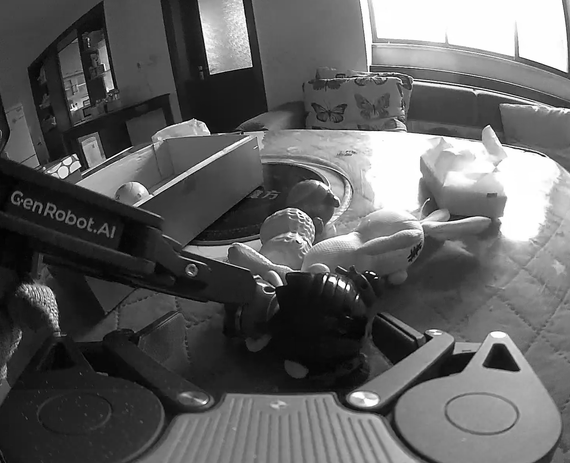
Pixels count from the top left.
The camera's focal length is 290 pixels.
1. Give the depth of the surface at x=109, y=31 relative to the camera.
2.04 m
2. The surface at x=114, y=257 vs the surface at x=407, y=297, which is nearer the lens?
The surface at x=114, y=257
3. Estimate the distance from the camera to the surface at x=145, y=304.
0.22 m
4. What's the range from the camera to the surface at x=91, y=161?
3.11 m
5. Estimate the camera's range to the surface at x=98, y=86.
2.57 m
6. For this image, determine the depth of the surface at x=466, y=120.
1.45 m
